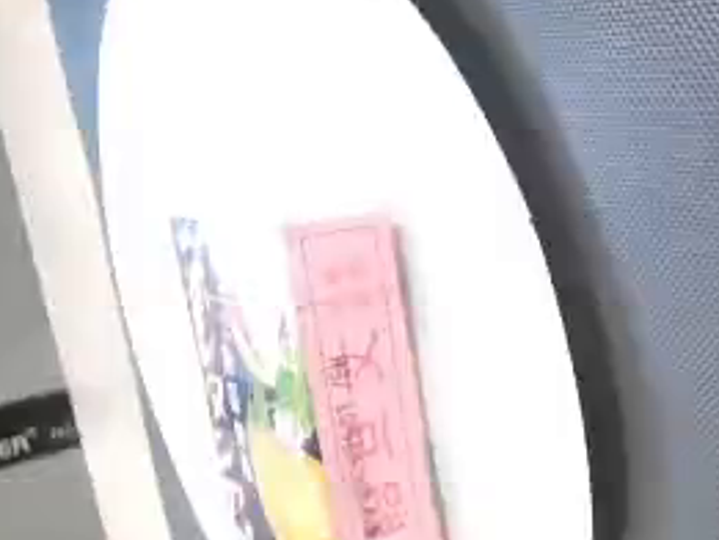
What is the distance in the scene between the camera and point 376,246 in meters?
0.207

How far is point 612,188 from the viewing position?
166 mm

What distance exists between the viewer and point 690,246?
0.158m

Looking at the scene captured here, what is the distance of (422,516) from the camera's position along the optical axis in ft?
0.721

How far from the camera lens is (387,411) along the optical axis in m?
0.214

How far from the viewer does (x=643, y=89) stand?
15.7 cm

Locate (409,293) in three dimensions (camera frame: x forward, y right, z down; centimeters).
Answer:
(21.2, 0.7, 0.3)

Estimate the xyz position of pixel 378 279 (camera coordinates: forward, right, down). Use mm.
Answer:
(209, 3, 1)

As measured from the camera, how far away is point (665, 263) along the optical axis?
0.162 m

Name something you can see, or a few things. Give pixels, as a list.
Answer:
- packet (337, 433)
- dish (486, 422)

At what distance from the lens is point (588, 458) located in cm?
18.3

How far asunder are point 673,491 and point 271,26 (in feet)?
0.297
